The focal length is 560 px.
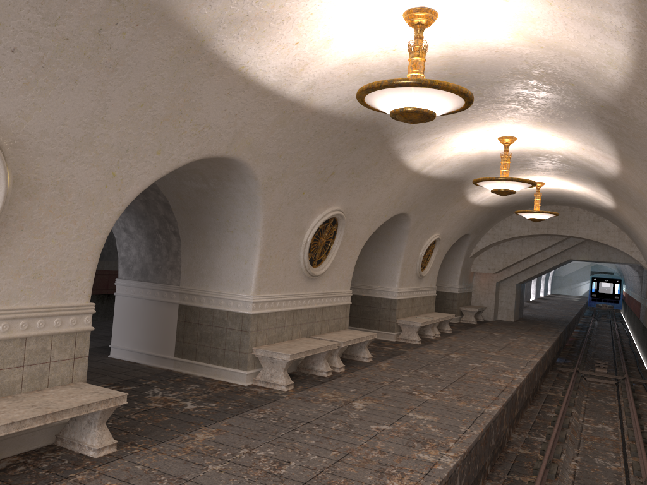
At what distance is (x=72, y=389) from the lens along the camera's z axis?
16.1 ft

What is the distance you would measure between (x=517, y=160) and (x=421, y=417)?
20.4 ft

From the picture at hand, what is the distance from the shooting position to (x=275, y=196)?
291 inches

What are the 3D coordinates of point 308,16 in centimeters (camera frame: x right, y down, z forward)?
(-13, -192, 477)

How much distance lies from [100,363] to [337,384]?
3.51m

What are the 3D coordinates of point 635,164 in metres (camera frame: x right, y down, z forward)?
(4.15, -1.04, 7.46)

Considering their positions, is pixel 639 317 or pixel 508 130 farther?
pixel 639 317

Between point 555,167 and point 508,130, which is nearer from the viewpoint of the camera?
point 508,130

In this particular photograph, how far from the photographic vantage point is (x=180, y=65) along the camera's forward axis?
15.5ft

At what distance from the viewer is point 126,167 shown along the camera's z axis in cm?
514

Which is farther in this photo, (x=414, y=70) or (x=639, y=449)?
(x=639, y=449)

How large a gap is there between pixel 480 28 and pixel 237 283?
14.9ft

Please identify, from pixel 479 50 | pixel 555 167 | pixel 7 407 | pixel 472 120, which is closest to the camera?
pixel 7 407

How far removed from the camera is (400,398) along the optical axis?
758 cm

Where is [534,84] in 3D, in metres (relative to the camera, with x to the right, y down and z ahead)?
(2.35, -1.76, 6.22)

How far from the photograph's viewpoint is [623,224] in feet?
49.4

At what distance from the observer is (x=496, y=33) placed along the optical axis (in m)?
5.04

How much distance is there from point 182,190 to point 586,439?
8482 millimetres

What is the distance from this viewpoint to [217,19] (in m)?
4.45

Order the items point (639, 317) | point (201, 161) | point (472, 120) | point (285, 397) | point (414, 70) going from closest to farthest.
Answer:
point (414, 70) → point (201, 161) → point (285, 397) → point (472, 120) → point (639, 317)

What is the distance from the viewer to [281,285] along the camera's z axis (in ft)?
27.3

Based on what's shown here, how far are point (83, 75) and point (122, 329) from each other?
17.6 feet

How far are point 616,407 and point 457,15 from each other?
1155 centimetres
